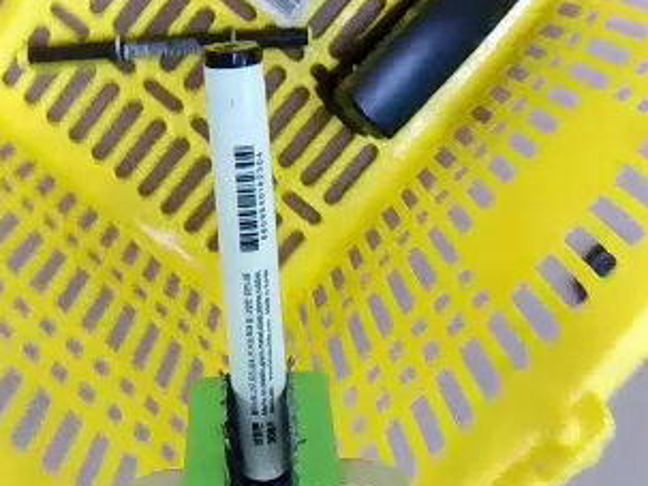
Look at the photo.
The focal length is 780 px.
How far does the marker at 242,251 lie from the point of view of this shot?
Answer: 5.2 in
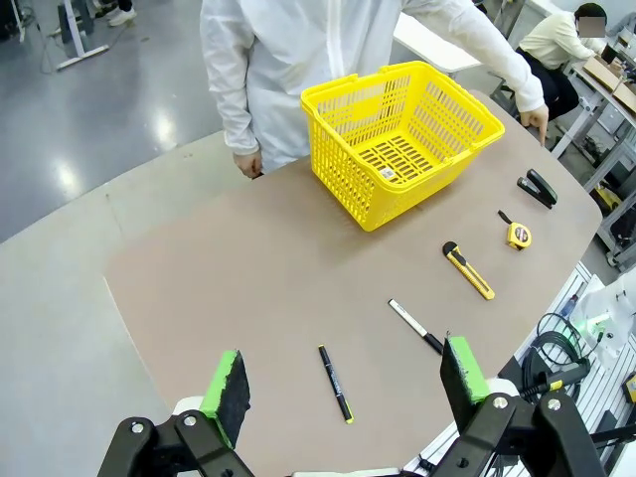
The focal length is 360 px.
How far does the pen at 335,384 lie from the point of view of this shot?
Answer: 21.1 in
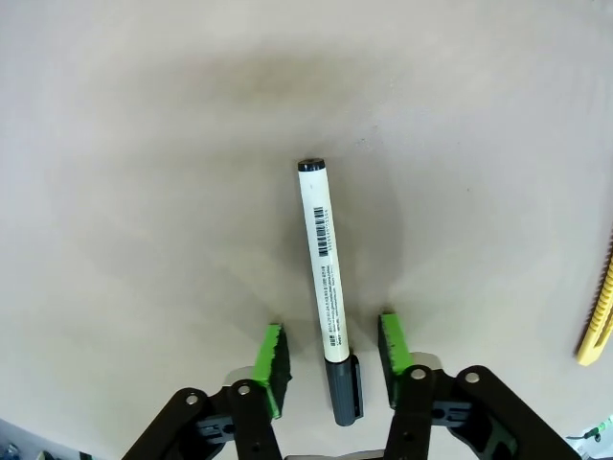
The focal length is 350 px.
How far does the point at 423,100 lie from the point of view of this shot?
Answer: 4.6 in
